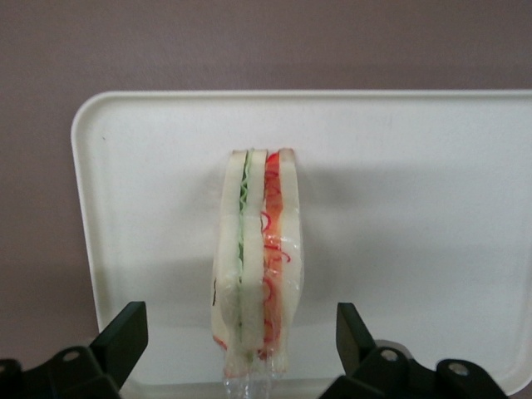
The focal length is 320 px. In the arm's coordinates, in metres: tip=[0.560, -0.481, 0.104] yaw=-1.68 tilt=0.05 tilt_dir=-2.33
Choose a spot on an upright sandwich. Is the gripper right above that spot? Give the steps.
Upright sandwich: at (258, 267)
Where the gripper would land: (244, 300)
Error right in the picture ≈ 0.008 m
Error up in the picture ≈ 0.014 m
Picture right, in the arm's axes = (cos(yaw), sin(yaw)) = (cos(-1.68), sin(-1.68)) = (-0.109, -0.994)
Picture up, in the arm's axes = (-sin(yaw), cos(yaw)) = (0.994, -0.109)
Move = error right * picture right + error up * picture up = 0.008 * (-0.109, -0.994) + 0.014 * (0.994, -0.109) = (0.013, -0.009) m
Target = tip + move = (0.560, -0.481) + (0.013, -0.009) = (0.573, -0.490) m
Distance to move = sqrt(0.013^2 + (-0.009)^2) = 0.016 m
Lined up (within 0.02 m)? 0.016 < 0.02, so yes
